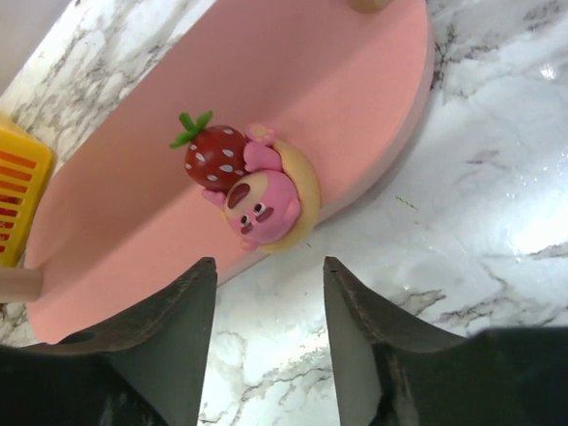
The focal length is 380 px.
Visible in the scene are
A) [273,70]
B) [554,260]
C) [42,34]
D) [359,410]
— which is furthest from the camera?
[42,34]

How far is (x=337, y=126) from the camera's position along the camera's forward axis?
0.193 m

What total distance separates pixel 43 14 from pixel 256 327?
52.3 cm

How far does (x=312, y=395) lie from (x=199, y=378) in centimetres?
11.0

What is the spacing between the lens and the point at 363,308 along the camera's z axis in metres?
0.093

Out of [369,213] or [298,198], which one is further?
[369,213]

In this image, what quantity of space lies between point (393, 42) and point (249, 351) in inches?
7.50

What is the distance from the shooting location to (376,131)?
181 millimetres

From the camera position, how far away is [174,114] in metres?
0.270

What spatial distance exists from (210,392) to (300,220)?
14.3cm

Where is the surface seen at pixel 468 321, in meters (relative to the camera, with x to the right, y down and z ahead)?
(0.083, 0.049, 0.170)

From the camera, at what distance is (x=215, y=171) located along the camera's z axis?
0.554 feet

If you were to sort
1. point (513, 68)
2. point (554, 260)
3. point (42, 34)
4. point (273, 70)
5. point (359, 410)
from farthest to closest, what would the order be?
point (42, 34)
point (273, 70)
point (513, 68)
point (554, 260)
point (359, 410)

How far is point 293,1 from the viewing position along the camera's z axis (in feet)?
0.746

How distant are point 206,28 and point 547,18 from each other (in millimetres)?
205

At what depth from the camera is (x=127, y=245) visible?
27.3 cm

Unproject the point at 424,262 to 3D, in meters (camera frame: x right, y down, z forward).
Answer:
(0.069, 0.024, 0.185)

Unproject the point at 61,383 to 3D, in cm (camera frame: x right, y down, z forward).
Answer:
(-2.9, 2.2, 4.8)

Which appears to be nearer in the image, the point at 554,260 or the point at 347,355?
the point at 347,355

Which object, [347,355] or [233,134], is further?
[233,134]

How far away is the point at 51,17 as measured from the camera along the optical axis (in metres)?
0.504

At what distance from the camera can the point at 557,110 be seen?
0.165 m

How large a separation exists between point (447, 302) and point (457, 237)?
3.1 cm
